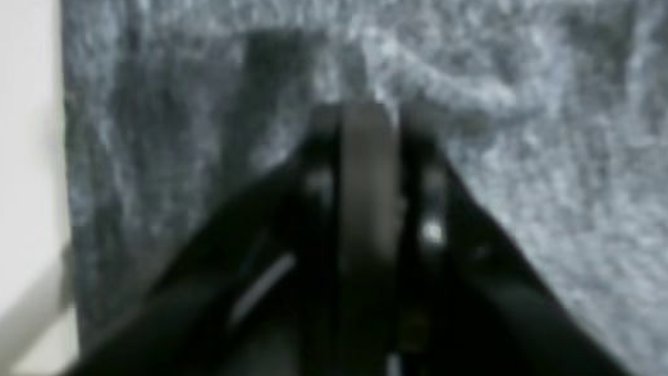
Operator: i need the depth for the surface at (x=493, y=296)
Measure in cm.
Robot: It's roughly 8 centimetres from the lens.
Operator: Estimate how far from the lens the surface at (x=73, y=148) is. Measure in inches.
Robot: 6 inches, roughly.
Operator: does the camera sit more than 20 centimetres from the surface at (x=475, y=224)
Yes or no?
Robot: no
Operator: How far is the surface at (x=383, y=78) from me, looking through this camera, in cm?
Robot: It's roughly 15 centimetres from the lens.
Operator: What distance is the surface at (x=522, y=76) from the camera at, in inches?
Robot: Roughly 6 inches from the viewpoint.
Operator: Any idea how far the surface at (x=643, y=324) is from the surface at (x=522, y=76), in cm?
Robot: Somewhere around 6 centimetres.
